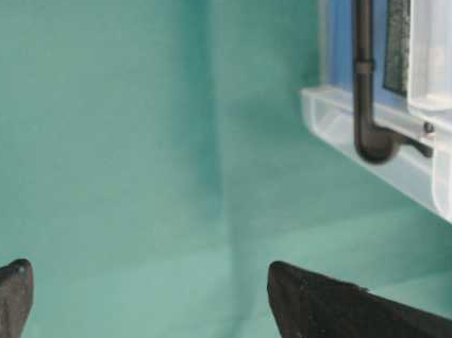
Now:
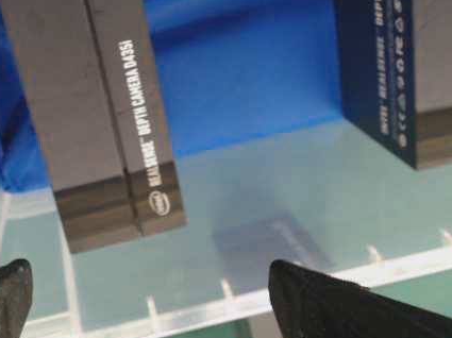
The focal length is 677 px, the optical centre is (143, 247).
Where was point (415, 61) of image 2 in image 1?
out of view
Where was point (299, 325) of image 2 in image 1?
on the gripper
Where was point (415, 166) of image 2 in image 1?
out of view
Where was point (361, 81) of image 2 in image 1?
out of view
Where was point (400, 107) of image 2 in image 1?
out of view
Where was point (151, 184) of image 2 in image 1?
out of view
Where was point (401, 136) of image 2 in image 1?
out of view
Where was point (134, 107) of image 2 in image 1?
out of view
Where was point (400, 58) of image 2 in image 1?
out of view
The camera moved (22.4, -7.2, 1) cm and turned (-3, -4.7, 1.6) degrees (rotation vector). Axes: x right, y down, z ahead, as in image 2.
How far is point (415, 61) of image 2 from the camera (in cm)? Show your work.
Match in image 1: out of view, so can't triangulate
Estimated depth ≈ 27.8 cm
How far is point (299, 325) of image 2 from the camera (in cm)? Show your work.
Match in image 1: it moves with the camera, so can't triangulate
Estimated depth ≈ 14.0 cm
